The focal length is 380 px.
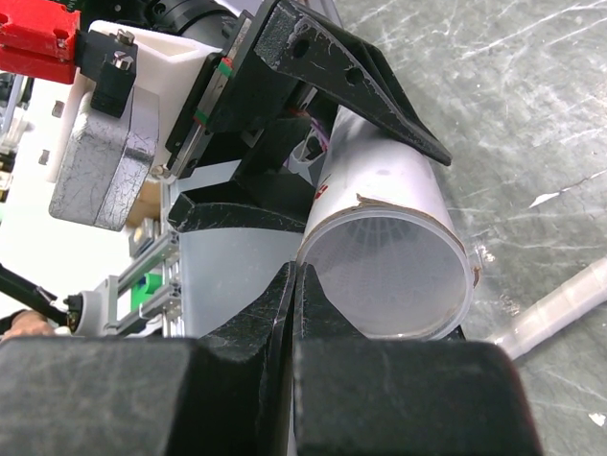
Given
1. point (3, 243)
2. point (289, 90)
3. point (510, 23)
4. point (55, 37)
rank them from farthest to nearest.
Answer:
point (3, 243) → point (510, 23) → point (289, 90) → point (55, 37)

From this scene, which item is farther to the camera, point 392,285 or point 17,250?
point 17,250

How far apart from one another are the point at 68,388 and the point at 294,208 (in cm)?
18.8

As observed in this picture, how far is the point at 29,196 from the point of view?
2.177m

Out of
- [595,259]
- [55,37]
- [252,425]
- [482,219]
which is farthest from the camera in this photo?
[482,219]

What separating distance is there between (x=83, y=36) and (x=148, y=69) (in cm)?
2.8

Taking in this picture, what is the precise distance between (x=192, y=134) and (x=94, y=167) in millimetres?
62

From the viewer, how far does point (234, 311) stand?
616 millimetres

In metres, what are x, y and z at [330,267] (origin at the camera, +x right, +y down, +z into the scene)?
(0.012, 0.017, 0.164)

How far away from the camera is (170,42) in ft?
0.450

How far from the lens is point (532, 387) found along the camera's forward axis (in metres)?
0.306

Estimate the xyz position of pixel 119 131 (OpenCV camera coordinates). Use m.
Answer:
(-0.055, -0.029, 0.112)

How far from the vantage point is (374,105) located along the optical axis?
0.175 metres

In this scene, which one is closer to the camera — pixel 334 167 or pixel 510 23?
pixel 334 167

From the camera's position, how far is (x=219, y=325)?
639 mm

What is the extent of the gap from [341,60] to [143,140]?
8.7 centimetres

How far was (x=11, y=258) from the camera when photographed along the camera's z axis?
2014 mm

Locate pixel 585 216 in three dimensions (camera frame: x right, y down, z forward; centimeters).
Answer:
(23.6, -1.0, 30.6)

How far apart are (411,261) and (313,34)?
9.9 cm

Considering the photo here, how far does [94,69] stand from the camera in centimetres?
10.7

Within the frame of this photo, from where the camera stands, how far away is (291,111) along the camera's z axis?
22.1cm

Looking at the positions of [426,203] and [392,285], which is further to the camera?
[392,285]

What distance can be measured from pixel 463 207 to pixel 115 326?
82.1 cm
